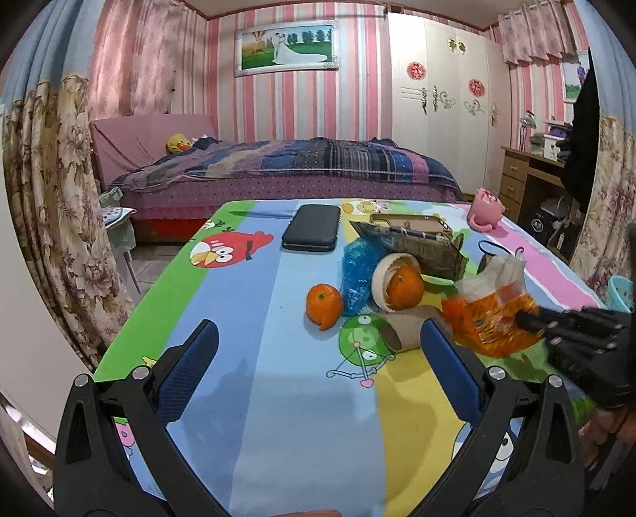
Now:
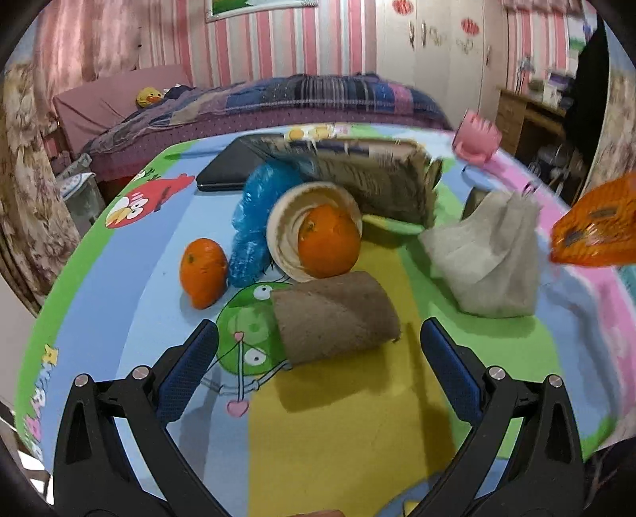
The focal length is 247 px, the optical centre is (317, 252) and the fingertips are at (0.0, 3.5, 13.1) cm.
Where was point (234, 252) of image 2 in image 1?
[348, 293]
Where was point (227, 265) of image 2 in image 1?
[344, 301]
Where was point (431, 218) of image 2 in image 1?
[462, 273]
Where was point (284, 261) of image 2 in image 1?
[383, 300]
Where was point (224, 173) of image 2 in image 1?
[306, 237]
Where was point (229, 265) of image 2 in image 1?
[346, 301]
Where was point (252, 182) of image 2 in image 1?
[353, 249]
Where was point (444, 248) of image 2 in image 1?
[469, 291]
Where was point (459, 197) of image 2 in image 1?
[475, 258]
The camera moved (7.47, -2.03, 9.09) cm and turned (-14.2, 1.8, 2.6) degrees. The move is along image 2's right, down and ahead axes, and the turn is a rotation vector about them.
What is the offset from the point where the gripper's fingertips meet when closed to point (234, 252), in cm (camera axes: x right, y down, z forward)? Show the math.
Match in image 1: (348, 293)
Lens distortion: small
Without the rotation = (348, 293) rotated by (14.2, -1.8, -2.6) degrees = (340, 230)
Disparity in x = 340 - 234 = 106 px
Pixels from centre = 340 - 317 = 23 px
Depth = (focal length * move right - pixels from centre * move ahead) / disparity = (247 * 7.47 - 23 * 9.09) / 106 = (1845.09 - 209.07) / 106 = 1636.02 / 106 = 15.4 cm
Right of the camera ≈ -5.5 cm
Down from the camera ≈ 0.0 cm
Offset = (right, down, depth) - fingertips = (-5.5, 0.0, 15.4) - (0.0, 3.5, 13.1) = (-5.5, -3.5, 2.3) cm
Between the fingers? no
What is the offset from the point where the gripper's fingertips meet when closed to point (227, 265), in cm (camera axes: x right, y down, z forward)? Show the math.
Match in image 1: (344, 301)
Lens distortion: small
Without the rotation = (344, 301) rotated by (14.2, -1.8, -2.6) degrees = (337, 238)
Disparity in x = 337 - 227 = 110 px
Pixels from centre = 337 - 317 = 20 px
Depth = (focal length * move right - pixels from centre * move ahead) / disparity = (247 * 7.47 - 20 * 9.09) / 110 = (1845.09 - 181.8) / 110 = 1663.29 / 110 = 15.1 cm
Right of the camera ≈ -5.9 cm
Down from the camera ≈ 0.8 cm
Offset = (right, down, depth) - fingertips = (-5.9, 0.8, 15.1) - (0.0, 3.5, 13.1) = (-5.9, -2.7, 2.0) cm
Between the fingers? no
